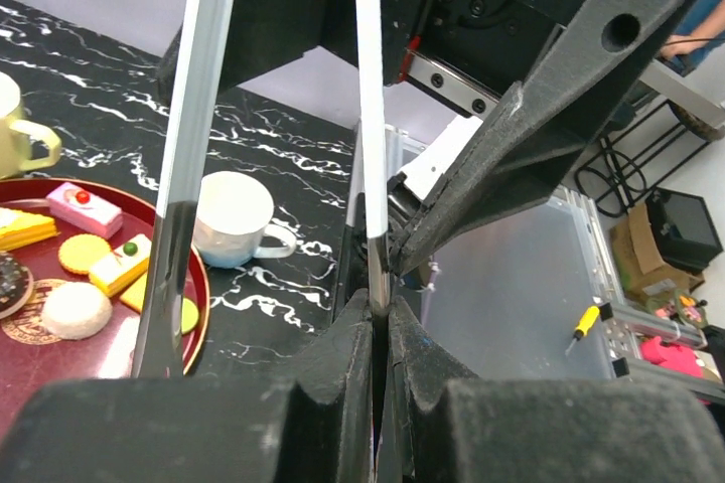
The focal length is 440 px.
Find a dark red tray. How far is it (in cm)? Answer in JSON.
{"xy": [19, 357], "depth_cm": 40.1}
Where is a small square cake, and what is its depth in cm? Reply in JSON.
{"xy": [82, 208], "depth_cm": 46.5}
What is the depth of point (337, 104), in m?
0.777
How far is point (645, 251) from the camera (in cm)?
213.2
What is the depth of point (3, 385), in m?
0.386
